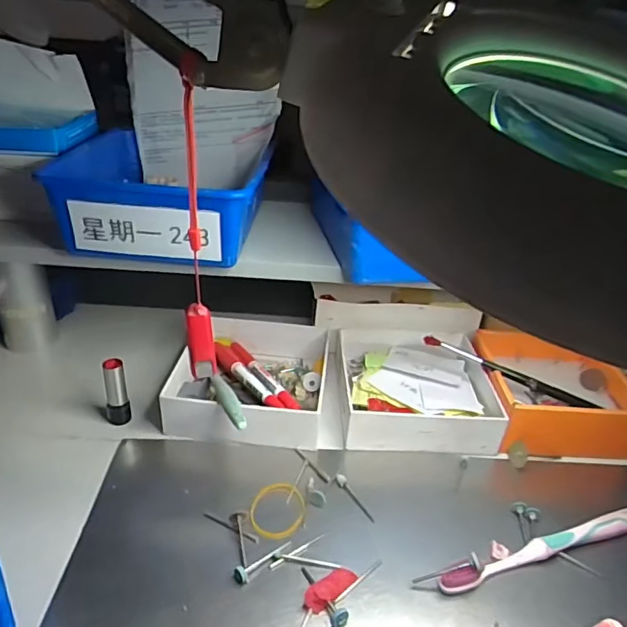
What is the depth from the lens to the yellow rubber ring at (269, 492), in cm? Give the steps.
Opposite edges: (248, 512), (305, 512)
Actual size parallel to the image plane: about 4.1 cm
Apparent size = 305 - 248 = 57 px
Focal length: about 530 px
Depth = focal length * actual size / apparent size = 530 * 4.1 / 57 = 38.1 cm
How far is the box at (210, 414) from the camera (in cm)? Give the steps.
Opposite edges: (161, 389), (325, 389)
Actual size parallel to the image plane: about 15.0 cm
Apparent size = 325 - 161 = 164 px
Depth = focal length * actual size / apparent size = 530 * 15.0 / 164 = 48.5 cm
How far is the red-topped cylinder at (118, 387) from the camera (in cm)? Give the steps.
Opposite edges: (114, 357), (119, 425)
Actual size parallel to the image plane: about 5.6 cm
Apparent size = sqrt((119 - 114)^2 + (425 - 357)^2) = 68 px
Depth = focal length * actual size / apparent size = 530 * 5.6 / 68 = 43.6 cm
